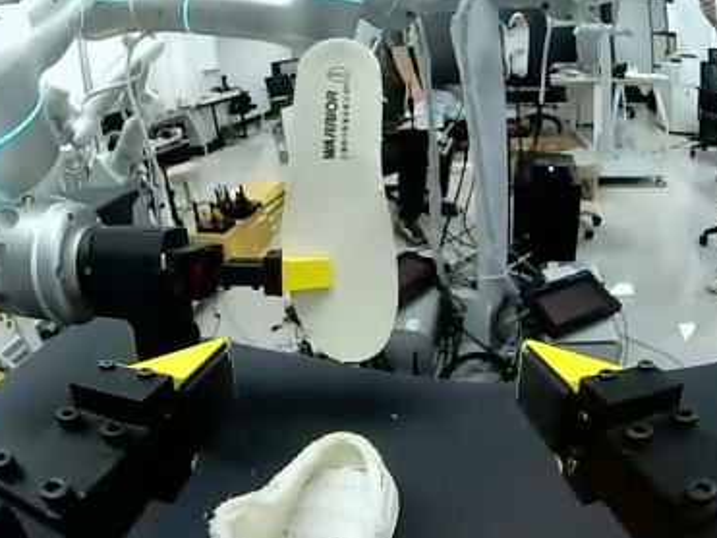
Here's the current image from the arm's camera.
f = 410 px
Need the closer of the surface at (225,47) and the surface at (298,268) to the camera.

The surface at (298,268).

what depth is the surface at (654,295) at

4.9 ft.

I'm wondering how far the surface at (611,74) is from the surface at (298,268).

12.1 ft.

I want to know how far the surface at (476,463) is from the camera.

1.0 ft.

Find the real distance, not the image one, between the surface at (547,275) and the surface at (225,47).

20.8 ft.

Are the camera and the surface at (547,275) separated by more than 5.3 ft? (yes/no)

No.

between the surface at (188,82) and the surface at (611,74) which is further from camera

The surface at (188,82).

